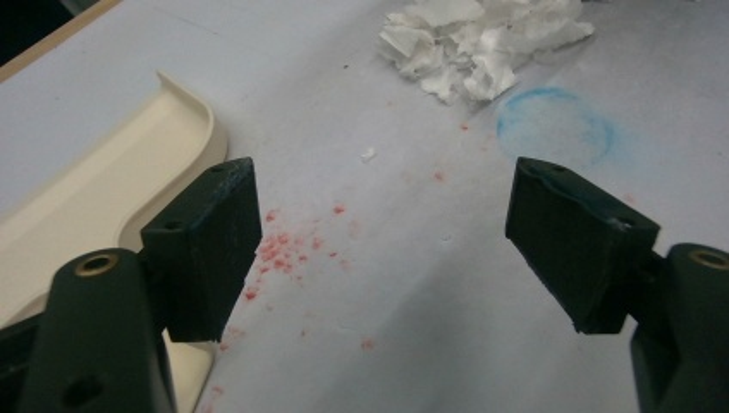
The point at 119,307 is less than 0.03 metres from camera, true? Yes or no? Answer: no
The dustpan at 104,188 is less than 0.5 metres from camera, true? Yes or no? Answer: yes
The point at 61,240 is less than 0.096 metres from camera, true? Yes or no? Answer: no
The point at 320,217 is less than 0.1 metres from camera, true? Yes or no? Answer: no
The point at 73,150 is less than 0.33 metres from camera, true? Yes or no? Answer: yes
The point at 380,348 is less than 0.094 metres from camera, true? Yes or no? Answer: no
